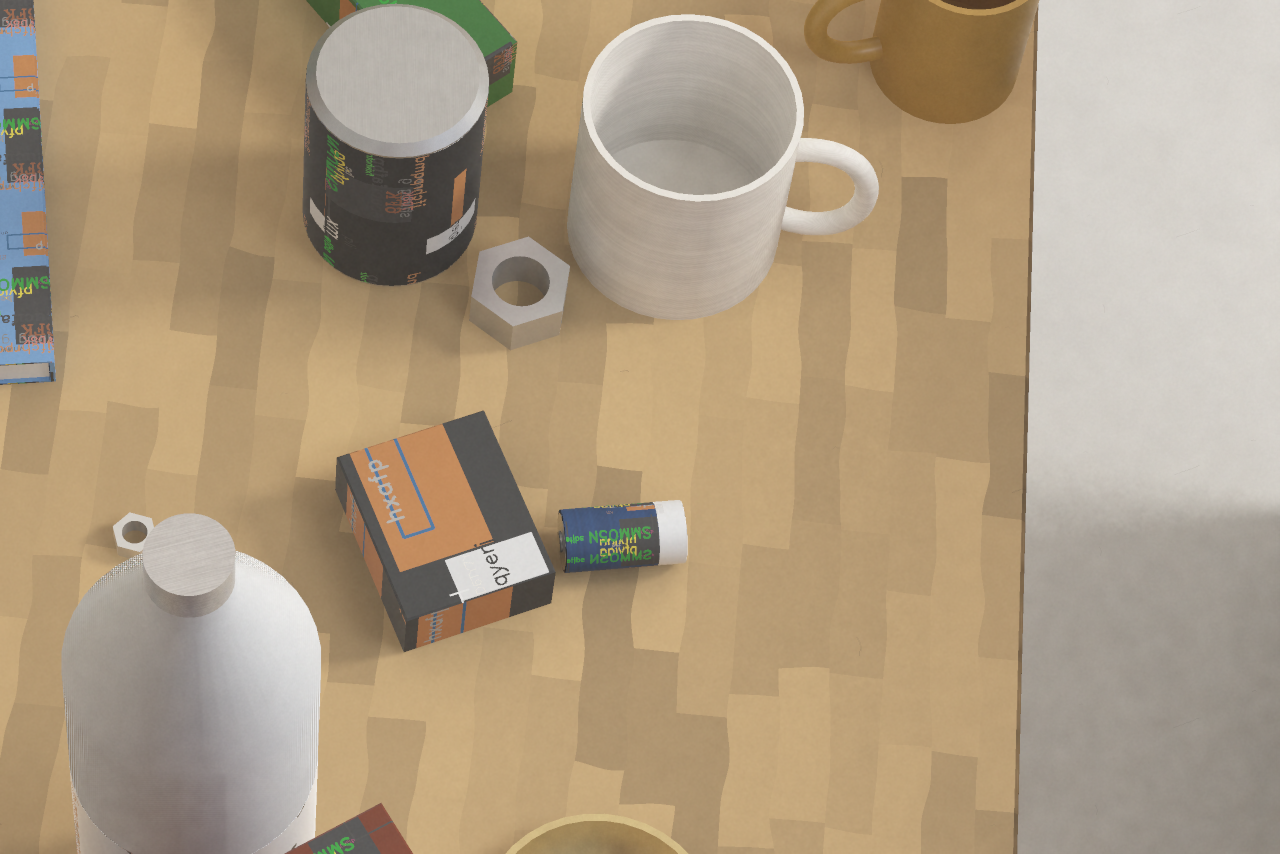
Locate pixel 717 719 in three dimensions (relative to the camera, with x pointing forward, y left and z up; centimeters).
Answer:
(169.0, -3.1, -11.8)

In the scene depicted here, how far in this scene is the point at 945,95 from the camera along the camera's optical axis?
5.962 ft

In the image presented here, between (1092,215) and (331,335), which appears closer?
(331,335)

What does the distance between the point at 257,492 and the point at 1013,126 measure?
1.233ft

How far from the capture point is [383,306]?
1769 millimetres

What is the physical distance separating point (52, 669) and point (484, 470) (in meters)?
0.190

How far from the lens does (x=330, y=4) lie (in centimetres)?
181.8

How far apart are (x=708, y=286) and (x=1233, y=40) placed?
1004 millimetres

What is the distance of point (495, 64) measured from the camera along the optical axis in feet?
5.884

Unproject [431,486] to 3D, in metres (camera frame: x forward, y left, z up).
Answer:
(1.696, 0.084, -0.024)

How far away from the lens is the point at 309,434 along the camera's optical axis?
1.737m

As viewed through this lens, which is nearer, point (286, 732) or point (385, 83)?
point (286, 732)

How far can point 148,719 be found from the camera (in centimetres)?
139.5

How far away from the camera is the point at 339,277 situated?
1774 mm

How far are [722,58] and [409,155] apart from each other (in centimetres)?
15.4

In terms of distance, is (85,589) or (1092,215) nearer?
(85,589)

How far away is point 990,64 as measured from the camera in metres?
1.800

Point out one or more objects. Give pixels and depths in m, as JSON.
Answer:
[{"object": "nut", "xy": [529, 270], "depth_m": 1.771}, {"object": "battery", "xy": [622, 536], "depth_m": 1.698}]
